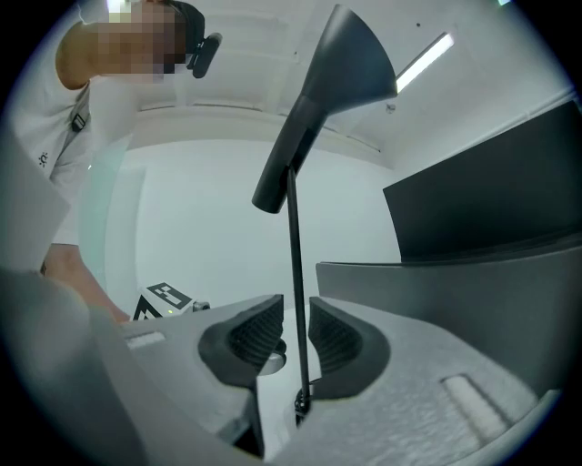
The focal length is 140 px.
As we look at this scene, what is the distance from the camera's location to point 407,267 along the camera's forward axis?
0.680ft

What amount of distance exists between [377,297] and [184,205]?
62.88 inches

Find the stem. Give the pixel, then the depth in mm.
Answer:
(296, 245), 154 mm

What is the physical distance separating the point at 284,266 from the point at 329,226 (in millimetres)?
734

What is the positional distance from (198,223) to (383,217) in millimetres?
2589

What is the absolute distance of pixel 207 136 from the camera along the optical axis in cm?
158.0

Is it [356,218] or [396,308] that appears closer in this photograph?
[396,308]

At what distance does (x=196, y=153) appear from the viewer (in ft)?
4.267

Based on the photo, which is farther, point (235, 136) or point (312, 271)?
point (235, 136)

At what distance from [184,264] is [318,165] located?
1.993 metres

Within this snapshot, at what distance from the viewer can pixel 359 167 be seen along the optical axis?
84.31 inches

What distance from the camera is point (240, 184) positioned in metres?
1.389

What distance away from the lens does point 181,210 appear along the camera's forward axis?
1.130 metres

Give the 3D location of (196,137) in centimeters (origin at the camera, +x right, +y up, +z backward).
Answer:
(-137.3, 132.4, -152.0)

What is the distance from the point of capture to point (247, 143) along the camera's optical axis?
5.070 feet

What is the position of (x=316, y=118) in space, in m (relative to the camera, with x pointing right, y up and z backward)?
(0.029, 0.132, -0.136)

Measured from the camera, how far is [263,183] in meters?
0.175

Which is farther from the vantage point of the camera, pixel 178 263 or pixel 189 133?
pixel 189 133
